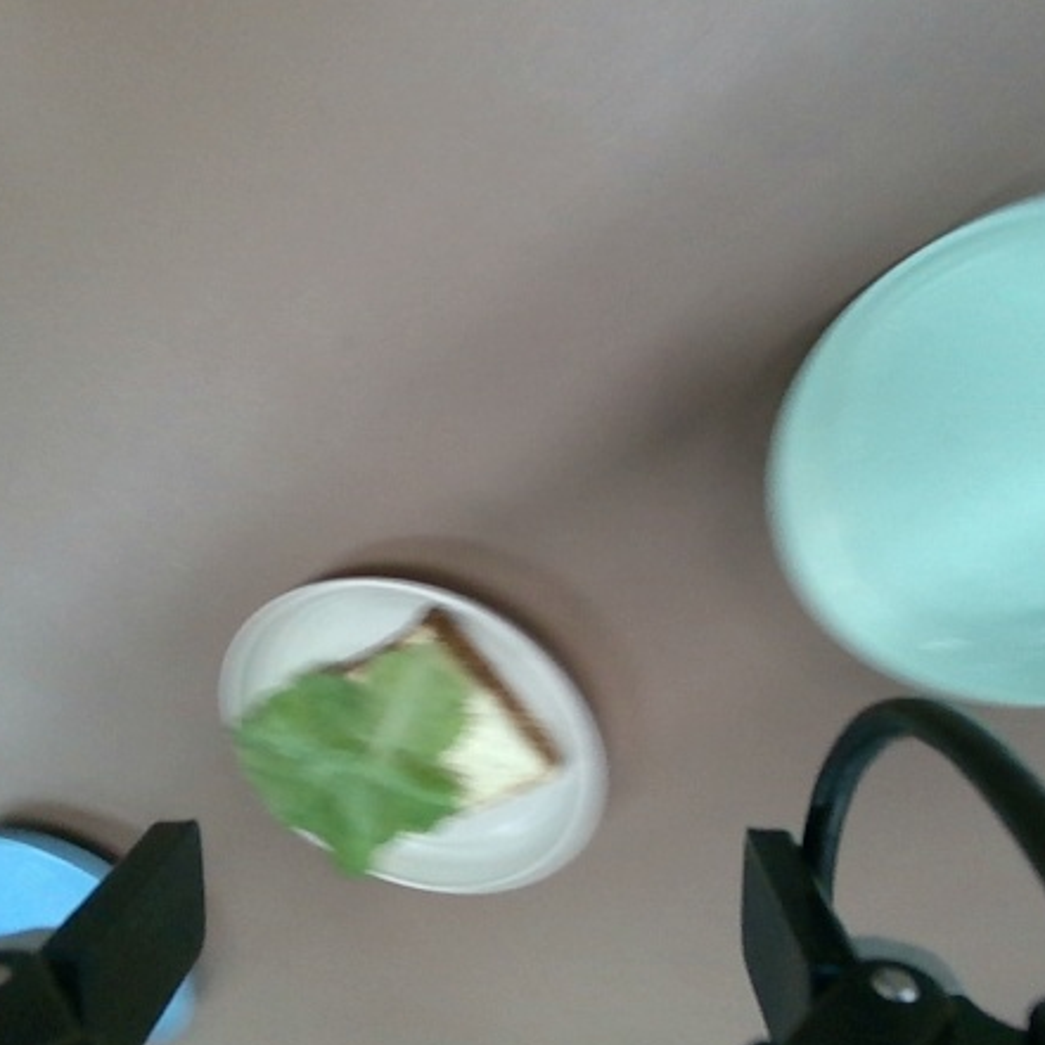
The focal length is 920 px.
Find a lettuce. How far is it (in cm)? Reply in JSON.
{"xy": [337, 752], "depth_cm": 46.5}
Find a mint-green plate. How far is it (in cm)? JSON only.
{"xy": [1034, 463], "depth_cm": 34.7}
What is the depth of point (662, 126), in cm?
33.1
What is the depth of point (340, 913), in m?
0.574
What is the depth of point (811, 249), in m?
0.337
